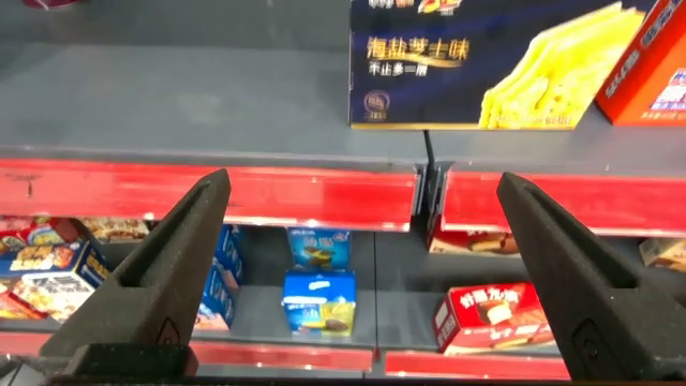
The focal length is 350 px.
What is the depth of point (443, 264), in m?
0.648
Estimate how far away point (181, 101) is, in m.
0.277
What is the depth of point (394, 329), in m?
0.581
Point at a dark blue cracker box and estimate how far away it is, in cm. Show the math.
Position in the image: (319, 246)
Opposite edges: (290, 247), (349, 251)
Apparent size = √((349 - 290)² + (251 - 247)²) = 59 px
True size ≈ 9.7 cm
Depth = focal length · true size / apparent size = 350 · 9.7 / 59 = 57.5 cm
